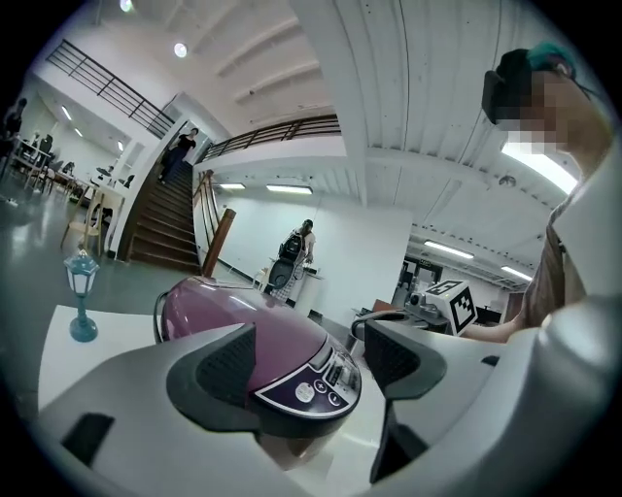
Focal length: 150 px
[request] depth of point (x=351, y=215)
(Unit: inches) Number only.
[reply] 116.0
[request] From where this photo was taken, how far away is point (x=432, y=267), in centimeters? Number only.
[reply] 422.9
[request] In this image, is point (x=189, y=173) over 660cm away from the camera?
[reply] No
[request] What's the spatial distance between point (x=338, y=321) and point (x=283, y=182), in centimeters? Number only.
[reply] 340.0
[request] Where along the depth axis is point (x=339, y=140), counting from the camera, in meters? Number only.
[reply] 1.846
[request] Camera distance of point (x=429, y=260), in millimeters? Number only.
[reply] 3813
